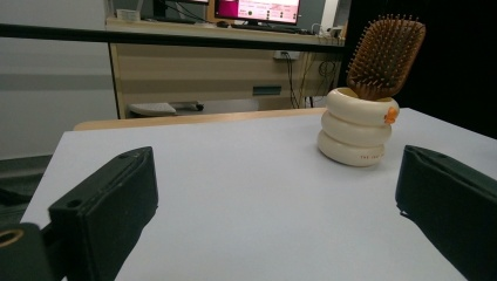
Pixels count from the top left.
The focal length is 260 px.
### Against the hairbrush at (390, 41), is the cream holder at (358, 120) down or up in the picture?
down

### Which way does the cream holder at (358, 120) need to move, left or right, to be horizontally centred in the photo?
left

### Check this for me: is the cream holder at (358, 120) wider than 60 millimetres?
Yes

